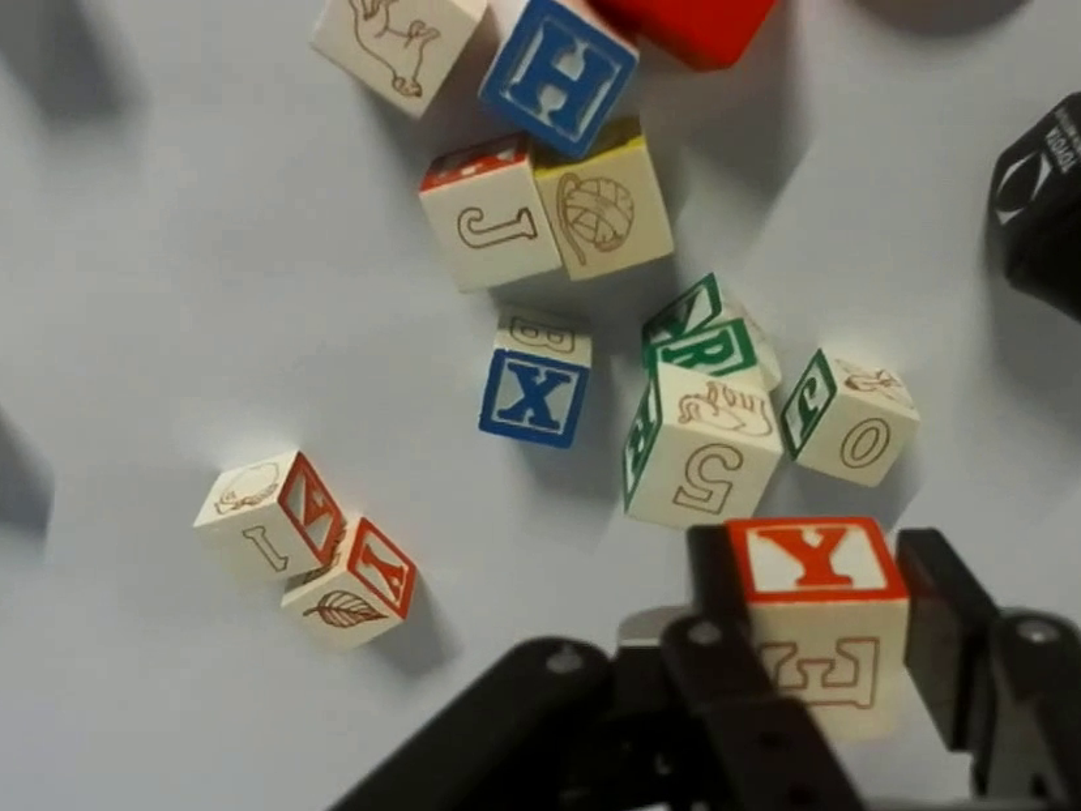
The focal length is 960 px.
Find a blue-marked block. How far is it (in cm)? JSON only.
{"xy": [538, 387], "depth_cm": 28.0}
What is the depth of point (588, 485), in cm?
33.7
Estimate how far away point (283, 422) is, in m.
0.32
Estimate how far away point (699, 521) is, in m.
0.24
